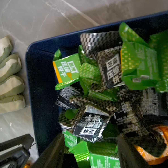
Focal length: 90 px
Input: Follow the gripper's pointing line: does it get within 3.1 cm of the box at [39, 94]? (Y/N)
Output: N
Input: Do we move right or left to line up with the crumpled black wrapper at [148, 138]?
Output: right
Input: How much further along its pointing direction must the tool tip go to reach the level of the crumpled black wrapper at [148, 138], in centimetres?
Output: 0.7 cm
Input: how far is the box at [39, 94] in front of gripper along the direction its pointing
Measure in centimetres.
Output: 5.8 cm
